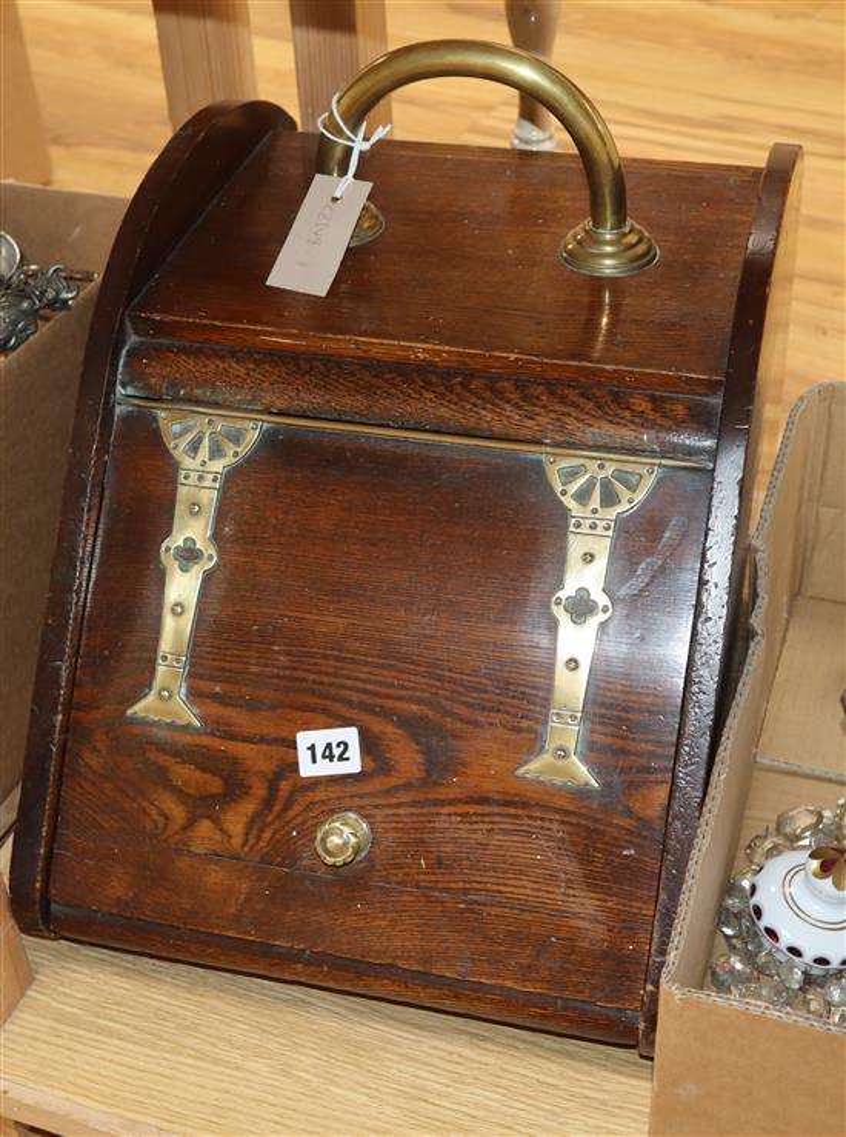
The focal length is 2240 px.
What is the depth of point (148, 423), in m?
1.18
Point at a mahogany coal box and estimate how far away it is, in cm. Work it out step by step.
Position in the image: (405, 566)
Edges: (297, 974), (536, 66)
Size in the image = √((536 − 297)² + (974 − 66)²) = 939 px
Actual size ≈ 47.8 cm
Distance from the camera = focal length × actual size / size in the image = 2240 × 47.8 / 939 = 114.0 cm
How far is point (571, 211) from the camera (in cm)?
123.7
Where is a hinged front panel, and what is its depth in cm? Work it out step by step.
Position in the image: (416, 688)
Edges: (83, 651), (669, 753)
Size in the image = √((669 − 83)² + (753 − 651)²) = 595 px
Actual size ≈ 29.9 cm
Distance from the camera = focal length × actual size / size in the image = 2240 × 29.9 / 595 = 112.6 cm
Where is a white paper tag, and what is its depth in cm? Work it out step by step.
Position in the image: (319, 236)
Edges: (291, 290), (351, 182)
Size in the image = √((351 − 291)² + (290 − 182)²) = 124 px
Actual size ≈ 6.6 cm
Distance from the camera = focal length × actual size / size in the image = 2240 × 6.6 / 124 = 119.2 cm
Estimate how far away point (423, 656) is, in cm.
112.2
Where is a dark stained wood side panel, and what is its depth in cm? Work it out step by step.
Position in the image: (726, 525)
Edges: (646, 1054), (782, 143)
Size in the image = √((782 − 646)² + (1054 − 143)²) = 921 px
Actual size ≈ 44.6 cm
Distance from the camera = focal length × actual size / size in the image = 2240 × 44.6 / 921 = 108.5 cm
